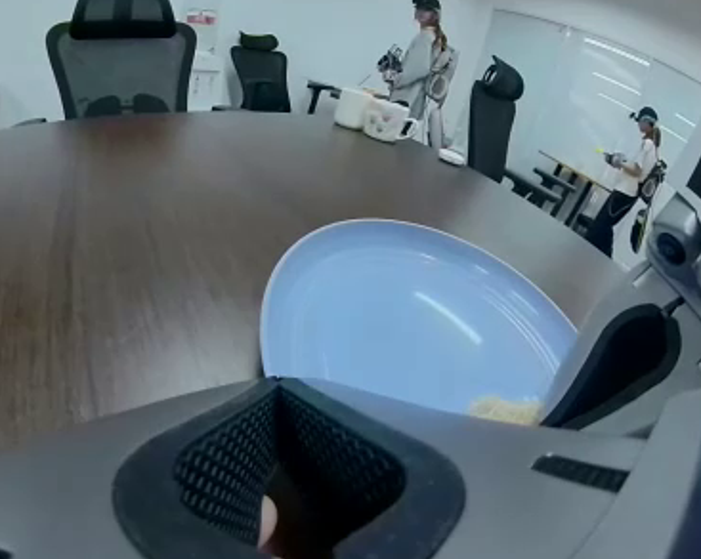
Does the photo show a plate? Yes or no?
yes
